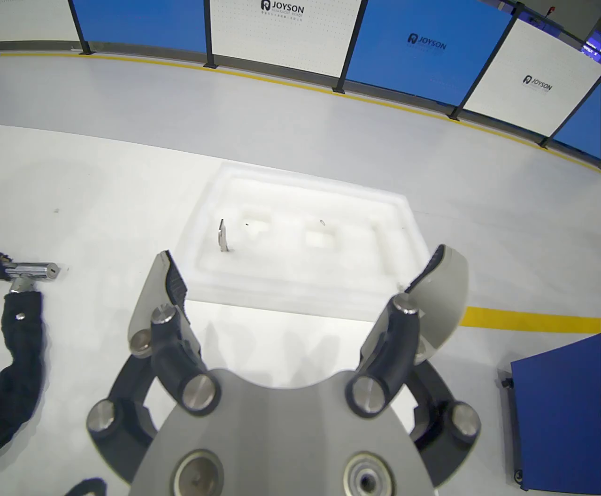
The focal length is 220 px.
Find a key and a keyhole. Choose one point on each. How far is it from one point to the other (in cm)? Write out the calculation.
Key: at (222, 234), depth ≈ 24.7 cm
Keyhole: at (52, 270), depth ≈ 23.5 cm
Difference in the image plane ≈ 19.6 cm
Depth difference = 24.7 − 23.5 = 1.2 cm
Total distance = √(difference in the image plane² + depth difference²) = √(19.6² + 1.2²) = 19.6 cm
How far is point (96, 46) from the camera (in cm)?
270.2
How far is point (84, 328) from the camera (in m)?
0.211
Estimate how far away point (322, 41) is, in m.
2.451
